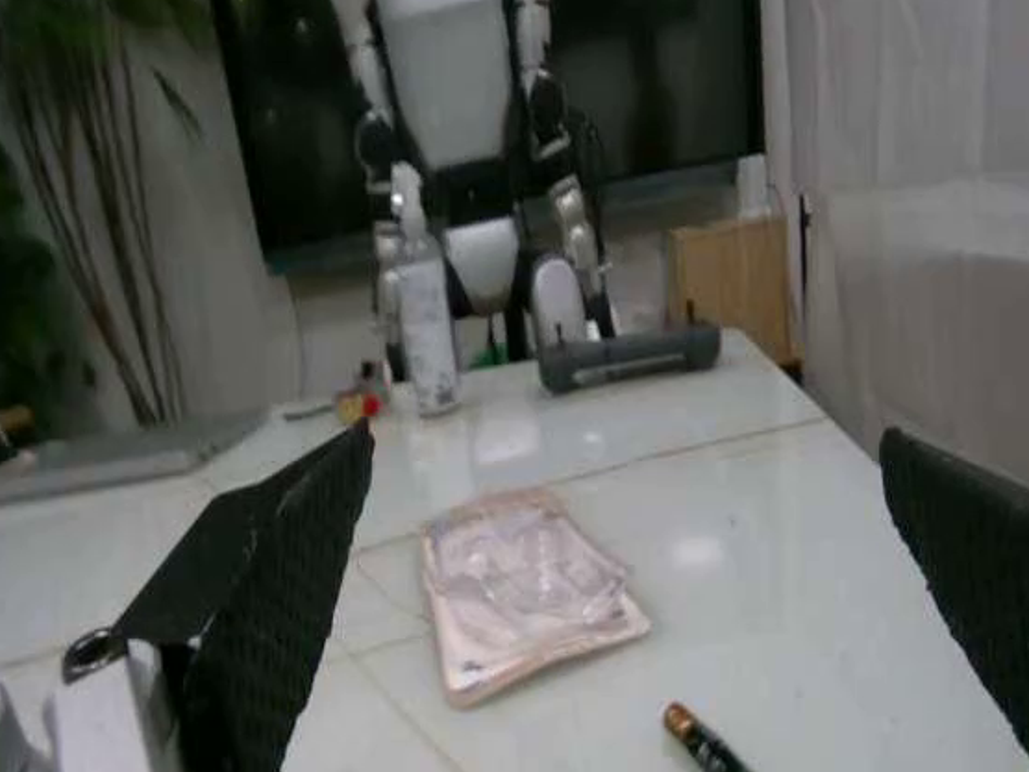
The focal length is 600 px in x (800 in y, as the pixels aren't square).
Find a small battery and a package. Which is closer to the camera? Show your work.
Small battery: at (706, 747), depth ≈ 21.3 cm
Package: at (524, 597), depth ≈ 32.5 cm
Comparison: 21.3 < 32.5
Answer: small battery
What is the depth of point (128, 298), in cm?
233.5
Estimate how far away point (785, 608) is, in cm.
28.0
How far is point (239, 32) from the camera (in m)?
2.093
